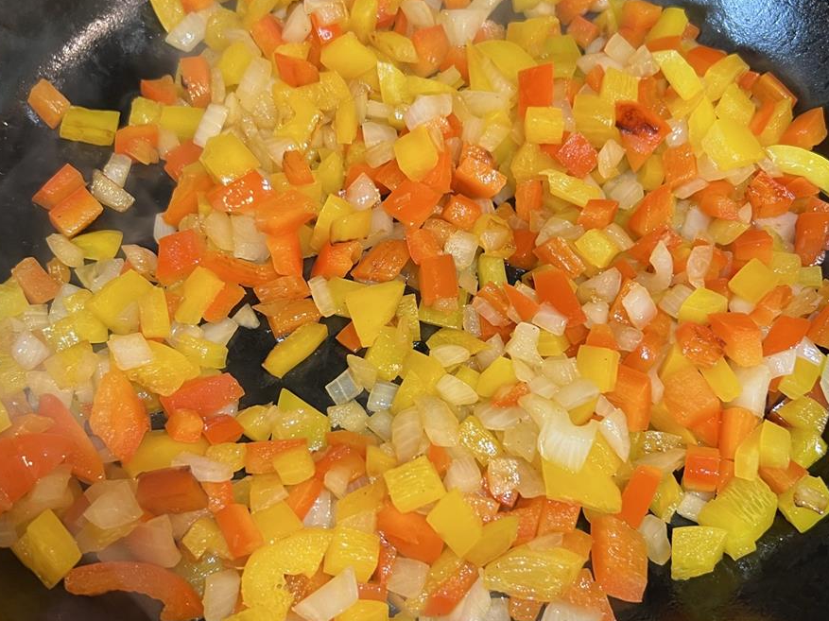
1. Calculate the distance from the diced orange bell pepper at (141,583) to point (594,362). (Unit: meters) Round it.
0.15 metres
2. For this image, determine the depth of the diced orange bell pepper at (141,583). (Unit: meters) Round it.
0.41 metres
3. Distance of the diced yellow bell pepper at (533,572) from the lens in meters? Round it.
0.41 metres
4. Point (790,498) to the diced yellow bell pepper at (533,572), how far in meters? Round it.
0.09 metres
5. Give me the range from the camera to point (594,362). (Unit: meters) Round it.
0.44 metres
